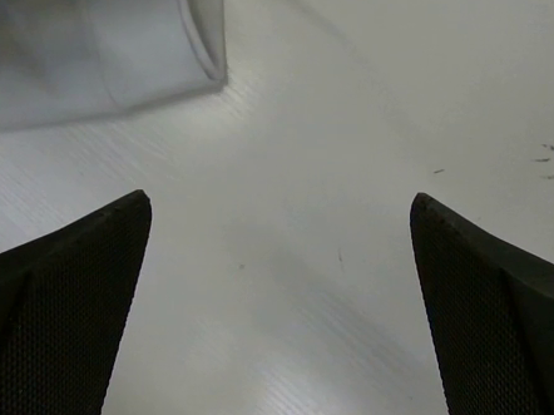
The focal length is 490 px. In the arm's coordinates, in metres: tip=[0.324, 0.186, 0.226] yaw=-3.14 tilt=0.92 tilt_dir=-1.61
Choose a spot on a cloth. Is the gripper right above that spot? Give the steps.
Cloth: pixel (102, 21)
Going straight down, the gripper lands at: (276, 179)
Gap right in the picture ~ -0.127 m
Gap up in the picture ~ 0.113 m
Picture right, in the arm's axes = (cos(yaw), sin(yaw)) = (cos(-3.14), sin(-3.14)) = (-1.000, -0.002)
Picture up, in the arm's axes = (-sin(yaw), cos(yaw)) = (0.002, -1.000)
Move = gap right * picture right + gap up * picture up = -0.127 * (-1.000, -0.002) + 0.113 * (0.002, -1.000) = (0.127, -0.113) m
Target = tip + move = (0.324, 0.186) + (0.127, -0.113) = (0.451, 0.073) m
Length of the move = sqrt(0.127**2 + (-0.113)**2) = 0.170 m
Lined up (within 0.02 m)? 0.170 >= 0.02, so no
